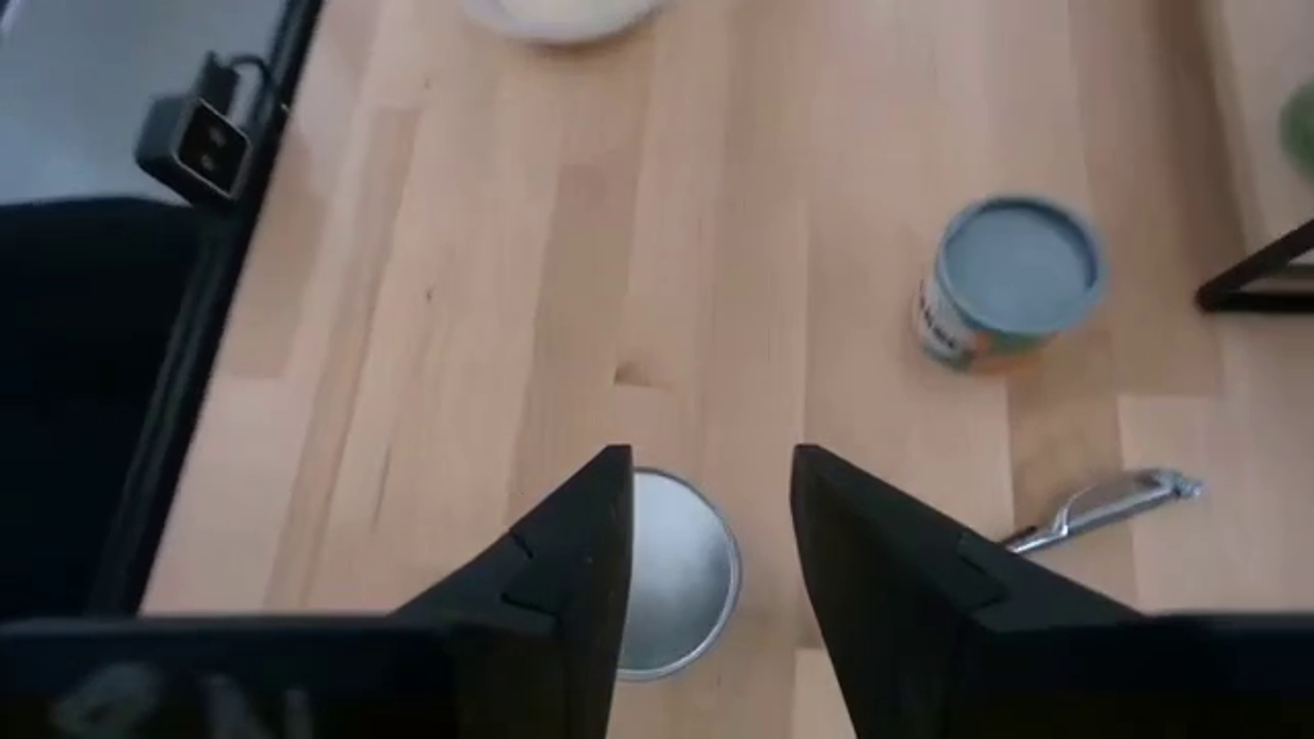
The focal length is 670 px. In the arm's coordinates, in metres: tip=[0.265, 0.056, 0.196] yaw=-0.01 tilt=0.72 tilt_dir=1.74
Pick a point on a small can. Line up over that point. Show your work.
Small can: pixel (1011, 290)
Where the gripper would land: (736, 549)
Error right in the image ~ 0.117 m
Error up in the image ~ 0.106 m
Image right, in the arm's axes = (cos(yaw), sin(yaw)) = (cos(-0.01), sin(-0.01)) = (1.000, -0.010)
Image up, in the arm's axes = (-sin(yaw), cos(yaw)) = (0.010, 1.000)
Move = error right * image right + error up * image up = 0.117 * (1.000, -0.010) + 0.106 * (0.010, 1.000) = (0.118, 0.105) m
Goal = tip + move = (0.265, 0.056) + (0.118, 0.105) = (0.383, 0.161) m
Length of the move = sqrt(0.118**2 + 0.105**2) = 0.158 m
Lined up before moving (within 0.02 m)? 0.158 >= 0.02, so no
